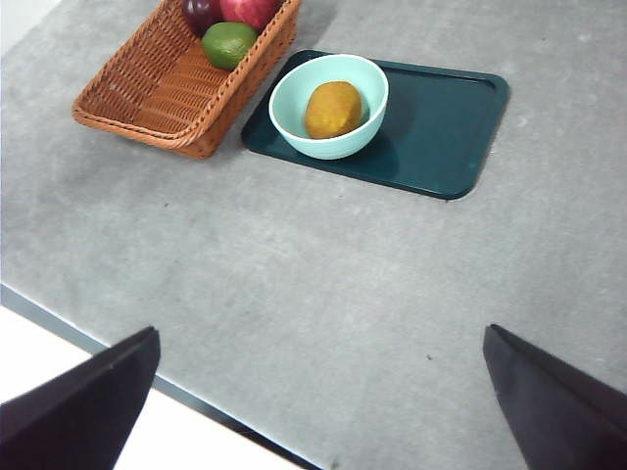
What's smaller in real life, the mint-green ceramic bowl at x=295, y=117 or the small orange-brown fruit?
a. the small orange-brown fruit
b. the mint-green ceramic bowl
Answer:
a.
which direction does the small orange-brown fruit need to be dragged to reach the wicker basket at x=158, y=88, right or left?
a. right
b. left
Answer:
b.
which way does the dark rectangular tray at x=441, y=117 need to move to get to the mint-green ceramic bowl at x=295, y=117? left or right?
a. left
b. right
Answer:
a.
